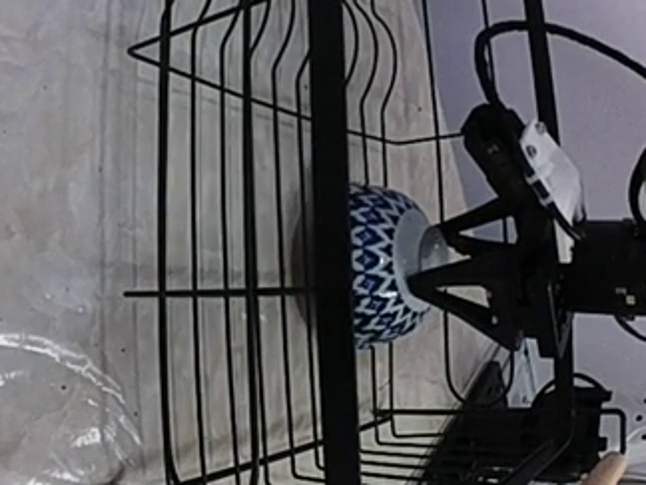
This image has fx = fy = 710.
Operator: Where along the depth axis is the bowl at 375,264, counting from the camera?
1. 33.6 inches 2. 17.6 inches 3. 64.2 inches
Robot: 2
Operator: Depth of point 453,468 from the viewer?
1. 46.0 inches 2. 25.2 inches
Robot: 2
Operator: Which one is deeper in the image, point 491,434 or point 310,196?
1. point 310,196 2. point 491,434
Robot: 2
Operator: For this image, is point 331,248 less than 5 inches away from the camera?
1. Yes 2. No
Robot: 2
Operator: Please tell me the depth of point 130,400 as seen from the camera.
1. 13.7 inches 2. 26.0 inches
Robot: 1
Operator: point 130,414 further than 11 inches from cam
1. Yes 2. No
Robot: 1
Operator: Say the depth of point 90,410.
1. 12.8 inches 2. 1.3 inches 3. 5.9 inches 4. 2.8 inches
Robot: 1
